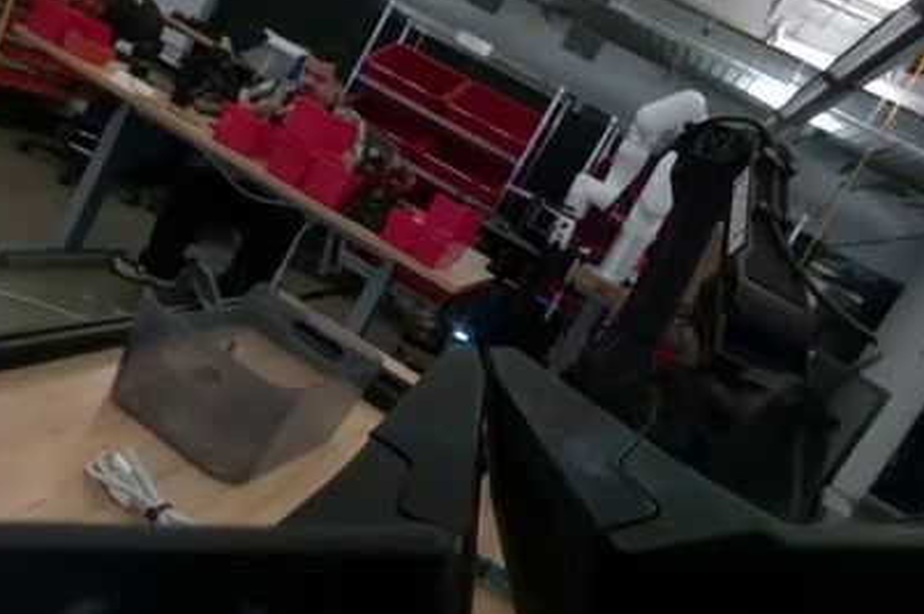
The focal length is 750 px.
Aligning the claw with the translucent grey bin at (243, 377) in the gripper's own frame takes 13 centimetres to the left and 19 centimetres down.
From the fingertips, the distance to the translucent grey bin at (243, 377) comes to 42 centimetres.
